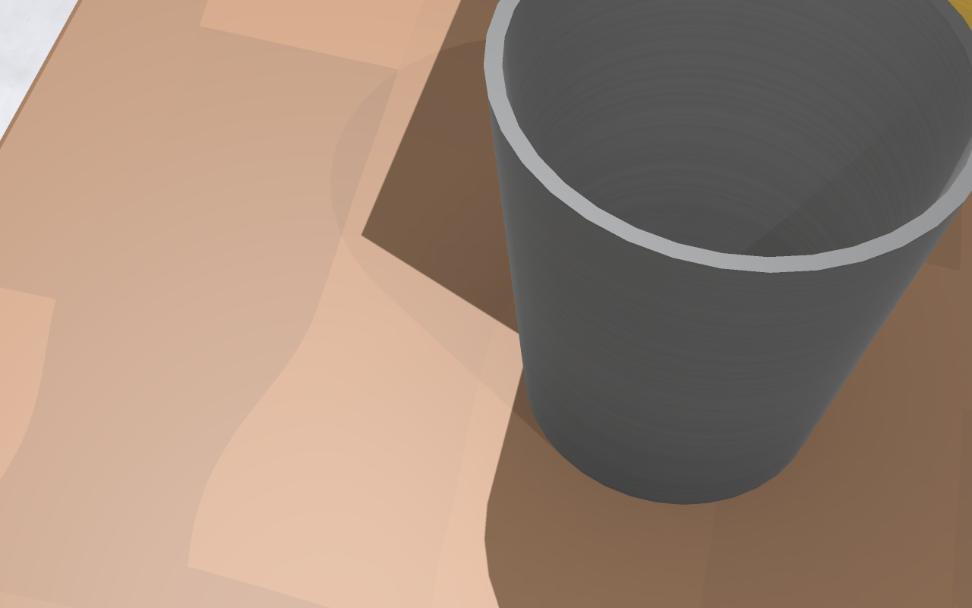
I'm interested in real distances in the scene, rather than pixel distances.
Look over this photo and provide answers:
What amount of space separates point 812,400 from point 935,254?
3.27 inches

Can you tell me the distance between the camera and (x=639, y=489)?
34.3 centimetres

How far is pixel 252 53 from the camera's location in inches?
16.29

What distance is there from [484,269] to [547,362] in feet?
0.186

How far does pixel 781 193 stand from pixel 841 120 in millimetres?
24

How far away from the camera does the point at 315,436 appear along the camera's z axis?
0.351 meters

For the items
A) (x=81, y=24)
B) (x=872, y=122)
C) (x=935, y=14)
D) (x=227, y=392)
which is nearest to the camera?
(x=935, y=14)

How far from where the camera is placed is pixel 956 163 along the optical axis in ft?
0.975

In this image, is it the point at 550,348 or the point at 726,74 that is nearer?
the point at 550,348

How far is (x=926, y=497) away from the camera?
0.350 metres

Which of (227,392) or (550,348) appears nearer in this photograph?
(550,348)

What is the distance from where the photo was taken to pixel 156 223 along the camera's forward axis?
0.382m

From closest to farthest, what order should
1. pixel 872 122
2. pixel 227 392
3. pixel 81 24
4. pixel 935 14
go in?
pixel 935 14 < pixel 872 122 < pixel 227 392 < pixel 81 24

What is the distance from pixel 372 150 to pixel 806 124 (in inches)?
3.99

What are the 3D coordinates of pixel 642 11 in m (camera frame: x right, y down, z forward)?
(0.029, -0.053, 0.331)

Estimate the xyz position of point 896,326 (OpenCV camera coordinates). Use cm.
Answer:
(8.5, 0.5, 37.5)

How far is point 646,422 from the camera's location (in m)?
0.319

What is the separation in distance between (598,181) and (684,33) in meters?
0.035

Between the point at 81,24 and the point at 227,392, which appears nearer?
the point at 227,392

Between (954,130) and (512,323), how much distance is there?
0.342 feet

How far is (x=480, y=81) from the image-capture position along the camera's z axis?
0.412 meters

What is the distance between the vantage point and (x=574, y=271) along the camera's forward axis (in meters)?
0.291

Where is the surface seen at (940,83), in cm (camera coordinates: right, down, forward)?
(7.7, -3.7, 31.0)
